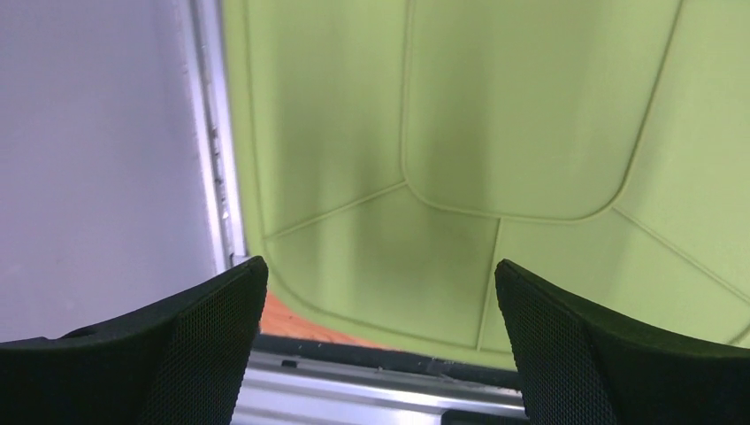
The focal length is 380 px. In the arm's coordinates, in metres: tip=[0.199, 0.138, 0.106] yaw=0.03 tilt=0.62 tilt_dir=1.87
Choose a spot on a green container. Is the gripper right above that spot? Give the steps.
Green container: at (470, 133)
Where the gripper would land: (388, 247)
Gap right in the image ≈ 0.030 m
Gap up in the image ≈ 0.049 m
Image right, in the arm's axes = (cos(yaw), sin(yaw)) = (cos(0.03), sin(0.03)) = (1.000, 0.030)
Image up, in the arm's axes = (-sin(yaw), cos(yaw)) = (-0.030, 1.000)
Move = gap right × image right + gap up × image up = 0.030 × (1.000, 0.030) + 0.049 × (-0.030, 1.000) = (0.029, 0.050) m
New position = tip + move = (0.199, 0.138) + (0.029, 0.050) = (0.228, 0.188) m
Length of the move = √(0.029² + 0.050²) = 0.058 m
Lined up (within 0.02 m)? 0.058 ≥ 0.02, so no
